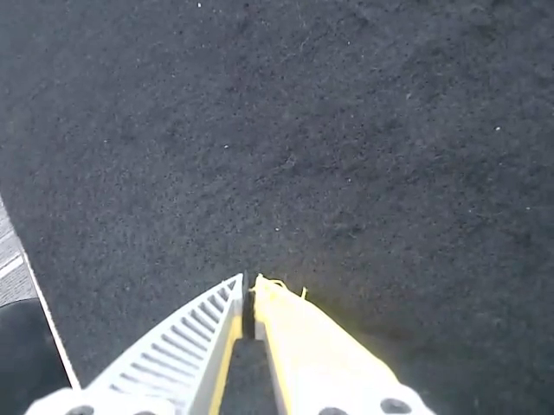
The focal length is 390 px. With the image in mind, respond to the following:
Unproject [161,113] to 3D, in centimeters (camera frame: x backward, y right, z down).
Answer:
(-22.6, -6.1, -5.2)

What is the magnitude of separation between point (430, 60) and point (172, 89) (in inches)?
5.42

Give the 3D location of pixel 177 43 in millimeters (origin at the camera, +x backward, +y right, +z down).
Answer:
(-231, -53, -93)

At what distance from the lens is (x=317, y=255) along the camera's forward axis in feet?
0.619

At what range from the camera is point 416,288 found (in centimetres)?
17.5

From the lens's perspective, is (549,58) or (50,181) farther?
(50,181)

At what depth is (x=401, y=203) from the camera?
0.182 metres

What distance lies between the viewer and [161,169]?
0.723ft

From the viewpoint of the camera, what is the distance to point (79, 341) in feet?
0.715

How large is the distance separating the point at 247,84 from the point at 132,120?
0.072 metres

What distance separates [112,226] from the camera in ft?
0.734

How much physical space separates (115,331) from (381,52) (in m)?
0.200

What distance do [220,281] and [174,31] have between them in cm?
14.8

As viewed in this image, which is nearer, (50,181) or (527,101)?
(527,101)

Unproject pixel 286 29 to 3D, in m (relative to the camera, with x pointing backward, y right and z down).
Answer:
(-0.212, 0.010, -0.093)

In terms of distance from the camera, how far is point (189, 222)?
0.211 meters

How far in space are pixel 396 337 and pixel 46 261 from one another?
19.7 centimetres

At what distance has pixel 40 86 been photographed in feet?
0.839

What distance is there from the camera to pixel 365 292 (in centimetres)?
18.0

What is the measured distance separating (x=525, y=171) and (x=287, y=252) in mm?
110
